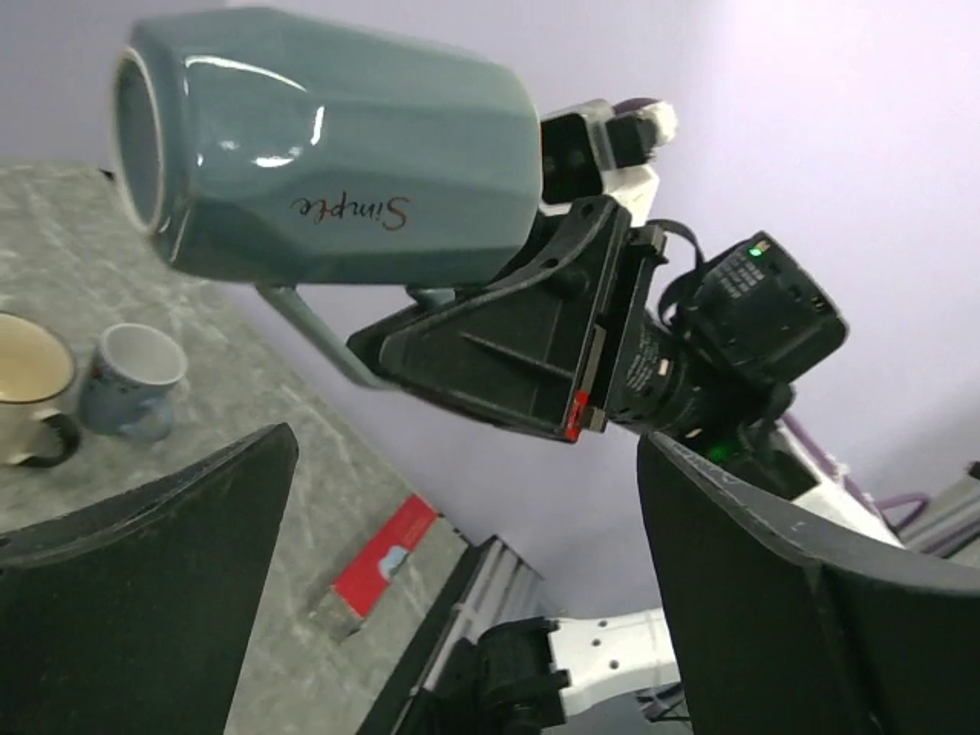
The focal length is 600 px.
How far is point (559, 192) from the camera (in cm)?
29.5
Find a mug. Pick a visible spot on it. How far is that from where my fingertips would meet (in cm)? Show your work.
Where the fingertips would meet: pixel (464, 442), depth ≈ 14.9 cm
Mug: pixel (35, 359), depth ≈ 45.6 cm
Ahead = object depth - fingertip depth = 45.6 - 14.9 = 30.7 cm
Right of the fingertips ≈ -34.2 cm
Down from the fingertips ≈ -2.7 cm
Distance = sqrt(ahead^2 + right^2 + down^2) = sqrt(30.7^2 + (-34.2)^2 + (-2.7)^2) = 46.0 cm
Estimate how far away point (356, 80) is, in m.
0.15
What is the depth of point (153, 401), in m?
0.51
